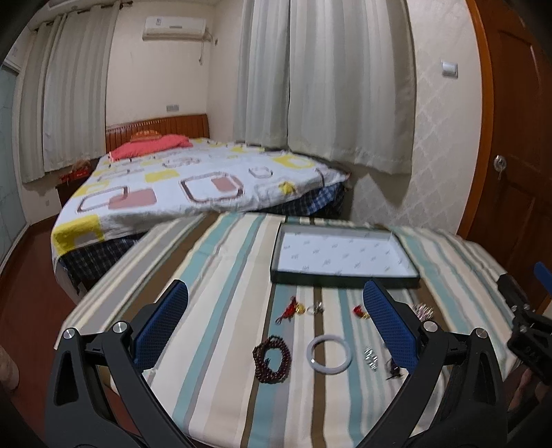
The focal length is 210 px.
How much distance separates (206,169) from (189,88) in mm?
2088

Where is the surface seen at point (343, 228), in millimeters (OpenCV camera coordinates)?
(190, 17, 573)

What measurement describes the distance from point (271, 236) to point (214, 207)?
0.306 m

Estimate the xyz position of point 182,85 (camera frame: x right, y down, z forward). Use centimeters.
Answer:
(-122.2, -179.1, 217.5)

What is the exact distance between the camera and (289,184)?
1.001m

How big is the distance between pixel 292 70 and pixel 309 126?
429mm

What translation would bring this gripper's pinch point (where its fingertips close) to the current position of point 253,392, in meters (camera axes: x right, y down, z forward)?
(-0.029, 0.185, 0.078)

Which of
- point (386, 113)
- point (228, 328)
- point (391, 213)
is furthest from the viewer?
point (391, 213)

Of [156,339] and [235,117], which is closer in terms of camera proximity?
[156,339]

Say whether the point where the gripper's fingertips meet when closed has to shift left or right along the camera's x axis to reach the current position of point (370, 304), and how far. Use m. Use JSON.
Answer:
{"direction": "right", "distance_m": 0.054}

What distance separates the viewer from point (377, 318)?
0.307 feet

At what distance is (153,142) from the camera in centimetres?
183.8

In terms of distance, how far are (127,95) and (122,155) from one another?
3.002ft

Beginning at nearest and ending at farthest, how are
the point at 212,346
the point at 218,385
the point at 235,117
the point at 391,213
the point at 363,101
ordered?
the point at 218,385 < the point at 212,346 < the point at 363,101 < the point at 391,213 < the point at 235,117

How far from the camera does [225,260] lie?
1.537 feet

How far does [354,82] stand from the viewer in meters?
0.916

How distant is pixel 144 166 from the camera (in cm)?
117.7

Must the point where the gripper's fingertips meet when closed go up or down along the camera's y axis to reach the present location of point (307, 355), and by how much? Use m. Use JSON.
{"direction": "down", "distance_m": 0.160}

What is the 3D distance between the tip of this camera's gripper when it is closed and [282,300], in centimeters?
26.3

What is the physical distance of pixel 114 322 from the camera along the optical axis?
0.268m

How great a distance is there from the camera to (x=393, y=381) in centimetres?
20.5

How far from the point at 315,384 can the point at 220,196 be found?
733 mm

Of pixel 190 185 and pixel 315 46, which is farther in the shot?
pixel 315 46

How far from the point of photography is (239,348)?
27.3 cm

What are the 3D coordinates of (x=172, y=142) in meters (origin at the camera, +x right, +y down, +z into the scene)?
(-1.084, -0.833, 1.933)

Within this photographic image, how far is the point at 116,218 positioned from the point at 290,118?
4.061 feet

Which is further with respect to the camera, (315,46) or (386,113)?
(315,46)
